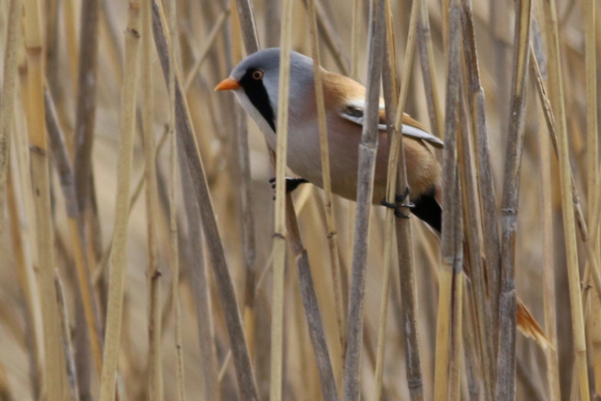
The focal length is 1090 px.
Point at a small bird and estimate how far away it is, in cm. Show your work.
Position in the image: (340, 130)
Endpoints: (234, 70), (438, 197)
Size in the image = sqrt((438 - 234)^2 + (197 - 70)^2) = 240 px
Physical size: about 8.9 cm
Distance from the camera = focal length * physical size / size in the image = 1090 * 8.9 / 240 = 40.4 cm
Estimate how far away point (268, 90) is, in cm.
39.2
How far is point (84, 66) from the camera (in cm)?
39.7
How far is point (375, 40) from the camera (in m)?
0.31
